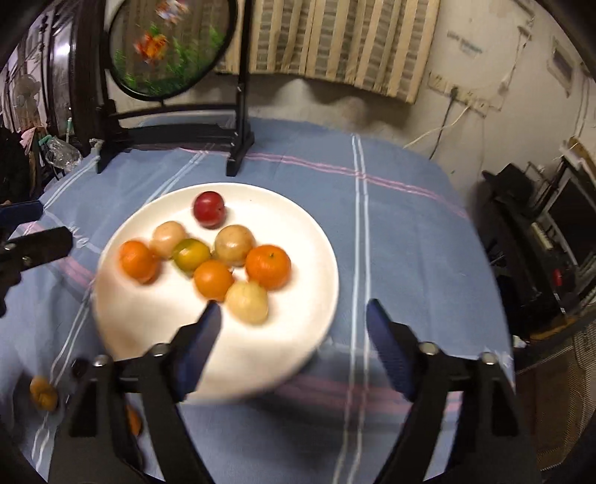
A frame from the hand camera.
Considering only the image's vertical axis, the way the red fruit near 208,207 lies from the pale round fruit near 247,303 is up.
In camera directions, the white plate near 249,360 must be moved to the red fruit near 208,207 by 6.2 cm to the left, 14.0 cm up and 7.6 cm forward.
